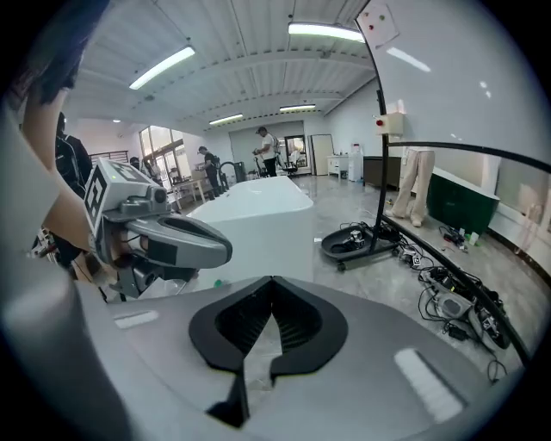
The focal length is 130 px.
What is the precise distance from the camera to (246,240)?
606 millimetres

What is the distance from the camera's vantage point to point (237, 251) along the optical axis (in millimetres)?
634

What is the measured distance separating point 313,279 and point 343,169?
4271 mm

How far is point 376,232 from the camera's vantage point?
2.518 feet

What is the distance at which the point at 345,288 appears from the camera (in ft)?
2.305

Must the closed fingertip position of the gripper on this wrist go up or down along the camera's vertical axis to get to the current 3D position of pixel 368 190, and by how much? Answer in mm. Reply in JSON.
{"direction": "up", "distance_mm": 667}

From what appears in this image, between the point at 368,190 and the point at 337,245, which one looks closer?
the point at 337,245

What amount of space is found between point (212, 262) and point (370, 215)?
6.346ft

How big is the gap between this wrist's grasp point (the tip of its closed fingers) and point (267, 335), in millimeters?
695

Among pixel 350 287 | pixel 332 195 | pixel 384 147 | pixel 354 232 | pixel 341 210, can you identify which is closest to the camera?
pixel 384 147

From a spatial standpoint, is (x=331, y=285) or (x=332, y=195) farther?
(x=332, y=195)

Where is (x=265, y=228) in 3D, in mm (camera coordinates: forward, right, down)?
(580, -44, 46)

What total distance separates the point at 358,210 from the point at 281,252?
1624 mm

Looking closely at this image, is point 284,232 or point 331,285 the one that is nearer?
point 284,232

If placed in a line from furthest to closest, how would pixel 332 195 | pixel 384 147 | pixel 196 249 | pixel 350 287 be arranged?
1. pixel 332 195
2. pixel 350 287
3. pixel 384 147
4. pixel 196 249

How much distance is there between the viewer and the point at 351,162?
334.5 centimetres

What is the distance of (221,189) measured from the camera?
1.164m

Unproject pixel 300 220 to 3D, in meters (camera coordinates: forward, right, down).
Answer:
(0.571, 0.108, 0.011)

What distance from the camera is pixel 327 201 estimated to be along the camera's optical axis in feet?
7.461

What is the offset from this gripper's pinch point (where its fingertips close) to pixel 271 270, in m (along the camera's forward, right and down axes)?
(0.579, -0.014, 0.229)

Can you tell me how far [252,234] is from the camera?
59.1 centimetres

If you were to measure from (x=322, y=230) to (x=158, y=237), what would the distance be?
4.810 ft

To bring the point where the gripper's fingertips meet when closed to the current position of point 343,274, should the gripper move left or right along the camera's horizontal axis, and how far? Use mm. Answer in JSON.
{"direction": "right", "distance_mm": 483}

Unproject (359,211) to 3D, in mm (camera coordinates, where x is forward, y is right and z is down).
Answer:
(1685, 1200, -99)

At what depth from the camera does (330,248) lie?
1.063 metres

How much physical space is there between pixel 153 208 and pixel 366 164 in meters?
3.607

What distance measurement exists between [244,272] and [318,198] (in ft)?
7.047
